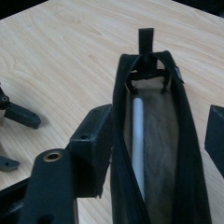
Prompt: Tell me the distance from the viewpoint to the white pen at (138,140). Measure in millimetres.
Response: 229 mm

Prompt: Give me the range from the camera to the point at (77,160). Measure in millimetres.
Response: 75 mm

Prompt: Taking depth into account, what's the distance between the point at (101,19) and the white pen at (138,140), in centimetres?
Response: 31.4 cm

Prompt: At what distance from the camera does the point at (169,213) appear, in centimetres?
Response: 18.1 cm

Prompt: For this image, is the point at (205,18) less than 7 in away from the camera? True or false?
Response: false

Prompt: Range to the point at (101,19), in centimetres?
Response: 43.7 cm

